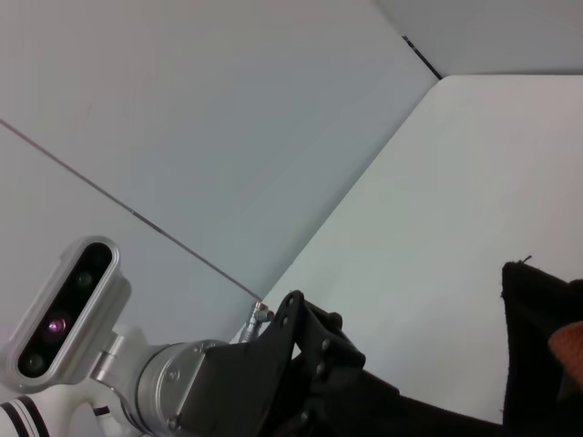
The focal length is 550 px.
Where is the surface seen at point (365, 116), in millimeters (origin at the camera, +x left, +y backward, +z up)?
(-95, -776, 145)

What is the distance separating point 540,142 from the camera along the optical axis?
0.536m

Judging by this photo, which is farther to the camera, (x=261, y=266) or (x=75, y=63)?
(x=261, y=266)

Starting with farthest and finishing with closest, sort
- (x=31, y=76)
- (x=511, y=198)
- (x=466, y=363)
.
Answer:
(x=31, y=76)
(x=511, y=198)
(x=466, y=363)

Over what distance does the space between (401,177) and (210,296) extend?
0.976ft

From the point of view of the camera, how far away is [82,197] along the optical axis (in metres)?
0.654

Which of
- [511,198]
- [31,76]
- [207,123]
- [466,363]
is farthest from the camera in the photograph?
[207,123]

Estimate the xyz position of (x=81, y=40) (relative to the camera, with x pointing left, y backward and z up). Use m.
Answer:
(0.240, -0.617, 0.199)

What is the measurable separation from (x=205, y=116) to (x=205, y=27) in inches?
4.13

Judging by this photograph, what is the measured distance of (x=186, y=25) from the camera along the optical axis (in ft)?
2.156

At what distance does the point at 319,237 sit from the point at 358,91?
0.209 m

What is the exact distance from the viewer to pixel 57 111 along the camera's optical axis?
624mm

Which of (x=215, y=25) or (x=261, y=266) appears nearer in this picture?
(x=215, y=25)

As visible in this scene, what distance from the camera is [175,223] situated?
705 millimetres

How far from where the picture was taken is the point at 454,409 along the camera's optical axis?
1.392 ft

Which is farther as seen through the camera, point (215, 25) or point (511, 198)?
point (215, 25)

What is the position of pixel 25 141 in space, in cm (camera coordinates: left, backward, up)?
(30.2, -61.8, 8.7)

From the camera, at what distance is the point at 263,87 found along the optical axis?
2.334 ft

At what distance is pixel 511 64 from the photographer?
64.5cm

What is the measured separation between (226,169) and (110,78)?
174 millimetres

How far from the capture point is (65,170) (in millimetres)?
640

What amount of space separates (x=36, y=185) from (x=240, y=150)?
0.243 metres

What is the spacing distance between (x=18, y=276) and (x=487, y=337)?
0.518 metres
